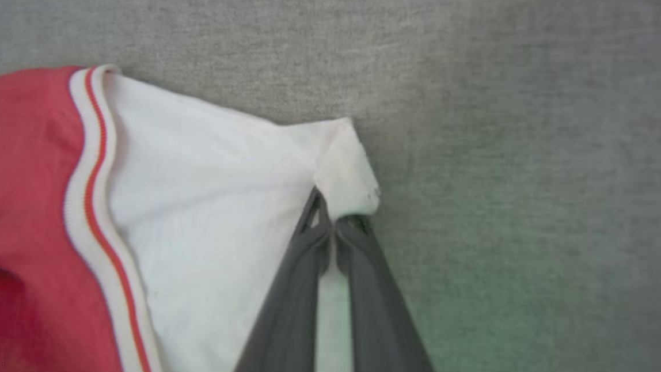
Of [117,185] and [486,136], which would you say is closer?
[486,136]

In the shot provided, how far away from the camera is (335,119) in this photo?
9.0cm

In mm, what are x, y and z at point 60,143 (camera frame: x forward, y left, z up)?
(105, 106, 17)

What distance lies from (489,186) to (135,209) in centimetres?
12.4

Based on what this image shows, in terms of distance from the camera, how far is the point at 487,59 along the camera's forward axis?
3.17 inches

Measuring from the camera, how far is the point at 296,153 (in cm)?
9.2

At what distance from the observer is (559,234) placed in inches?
3.24

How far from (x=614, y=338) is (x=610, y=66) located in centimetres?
8.1

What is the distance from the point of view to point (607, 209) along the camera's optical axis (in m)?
0.079

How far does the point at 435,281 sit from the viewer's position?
0.295 feet

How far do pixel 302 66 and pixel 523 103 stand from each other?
0.068 meters

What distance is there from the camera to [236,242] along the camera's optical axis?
0.330ft

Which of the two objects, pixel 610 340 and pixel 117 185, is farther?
pixel 117 185

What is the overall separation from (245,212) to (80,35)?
0.330 ft

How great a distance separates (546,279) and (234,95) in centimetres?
11.5

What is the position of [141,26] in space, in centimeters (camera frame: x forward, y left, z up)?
(10.1, 7.1, 6.0)

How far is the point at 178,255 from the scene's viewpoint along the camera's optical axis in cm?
10.6

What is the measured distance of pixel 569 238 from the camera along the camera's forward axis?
0.082 metres

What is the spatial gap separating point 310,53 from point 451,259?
0.079 m

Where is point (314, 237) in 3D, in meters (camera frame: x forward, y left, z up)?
(0.078, 0.005, -0.014)
